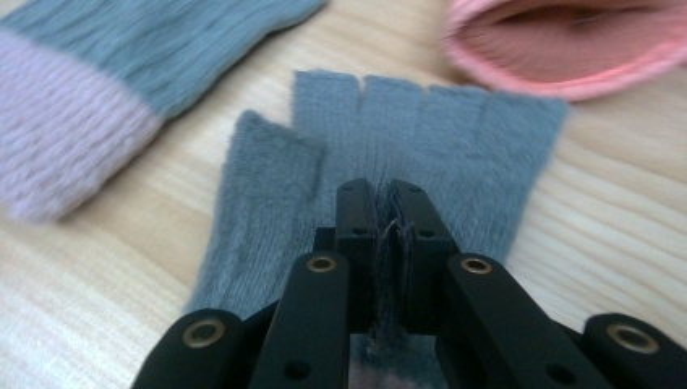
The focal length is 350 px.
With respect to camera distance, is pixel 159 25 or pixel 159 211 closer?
pixel 159 211

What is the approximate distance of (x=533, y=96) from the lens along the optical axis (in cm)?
13.7

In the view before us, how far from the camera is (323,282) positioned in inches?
2.57

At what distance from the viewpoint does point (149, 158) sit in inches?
5.16

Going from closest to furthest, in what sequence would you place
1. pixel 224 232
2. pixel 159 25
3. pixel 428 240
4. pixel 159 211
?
pixel 428 240
pixel 224 232
pixel 159 211
pixel 159 25

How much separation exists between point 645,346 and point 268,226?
83 millimetres

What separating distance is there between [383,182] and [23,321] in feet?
0.383

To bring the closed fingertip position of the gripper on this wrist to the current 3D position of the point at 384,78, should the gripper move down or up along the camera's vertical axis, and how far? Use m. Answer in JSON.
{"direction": "up", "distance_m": 0.051}

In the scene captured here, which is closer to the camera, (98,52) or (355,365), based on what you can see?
(355,365)

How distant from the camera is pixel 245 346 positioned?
0.060 metres

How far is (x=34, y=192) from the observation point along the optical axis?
108 mm

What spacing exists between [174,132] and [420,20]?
12.5cm

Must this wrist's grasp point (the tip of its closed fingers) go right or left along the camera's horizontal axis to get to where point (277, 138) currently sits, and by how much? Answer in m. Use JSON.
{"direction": "left", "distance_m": 0.030}

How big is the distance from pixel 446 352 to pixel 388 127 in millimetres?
79

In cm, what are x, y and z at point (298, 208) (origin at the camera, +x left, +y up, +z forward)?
(1.3, -0.4, 10.5)

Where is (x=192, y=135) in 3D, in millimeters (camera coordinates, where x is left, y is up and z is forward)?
(58, 23, 136)

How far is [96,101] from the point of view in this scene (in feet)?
0.388

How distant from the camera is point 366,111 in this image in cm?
13.0

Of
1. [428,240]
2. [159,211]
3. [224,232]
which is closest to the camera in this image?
[428,240]

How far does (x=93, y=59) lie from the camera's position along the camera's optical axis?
0.130 metres

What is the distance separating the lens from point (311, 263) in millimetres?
72

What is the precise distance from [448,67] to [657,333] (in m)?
0.130

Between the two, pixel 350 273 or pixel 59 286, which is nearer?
pixel 350 273

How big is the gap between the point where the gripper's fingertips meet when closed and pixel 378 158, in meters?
0.019

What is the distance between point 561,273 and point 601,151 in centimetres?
5.9

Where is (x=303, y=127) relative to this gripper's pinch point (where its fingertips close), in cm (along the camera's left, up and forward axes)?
(2.3, 3.0, 1.2)

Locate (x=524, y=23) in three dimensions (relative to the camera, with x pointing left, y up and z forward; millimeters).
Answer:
(-67, 64, 130)
